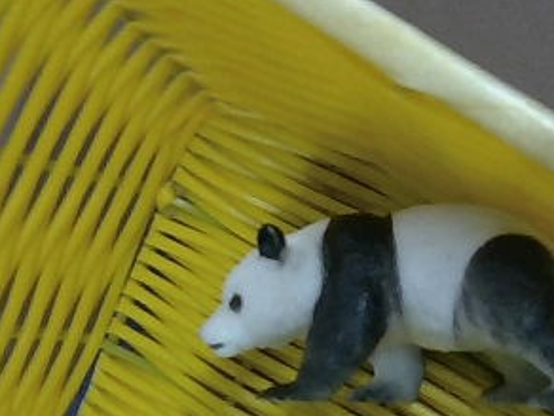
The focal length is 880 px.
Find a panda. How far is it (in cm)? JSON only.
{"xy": [380, 289], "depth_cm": 18.5}
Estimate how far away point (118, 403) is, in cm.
23.5
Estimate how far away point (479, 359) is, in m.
0.213
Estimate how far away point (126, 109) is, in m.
0.206
